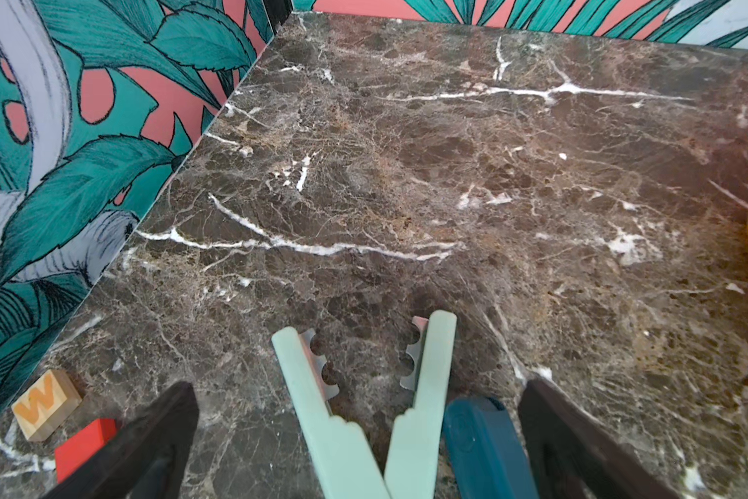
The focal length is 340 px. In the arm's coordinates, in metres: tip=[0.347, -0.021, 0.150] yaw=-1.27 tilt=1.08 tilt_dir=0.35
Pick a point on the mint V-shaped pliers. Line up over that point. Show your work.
Mint V-shaped pliers: pixel (351, 440)
Going straight down, the gripper lands at: (375, 428)
Offset right in the image ≈ -0.013 m
Offset up in the image ≈ -0.007 m
Image right, in the arm's axes = (cos(yaw), sin(yaw)) = (cos(-1.27), sin(-1.27)) = (0.296, -0.955)
Image up, in the arm's axes = (-sin(yaw), cos(yaw)) = (0.955, 0.296)
Move = offset right · image right + offset up · image up = -0.013 · (0.296, -0.955) + (-0.007) · (0.955, 0.296) = (-0.011, 0.010) m
Goal = tip + move = (0.347, -0.021) + (-0.011, 0.010) = (0.336, -0.011) m
Length of the move = √((-0.011)² + 0.010²) = 0.015 m
Lined up already (within 0.02 m)? 0.015 < 0.02, so yes
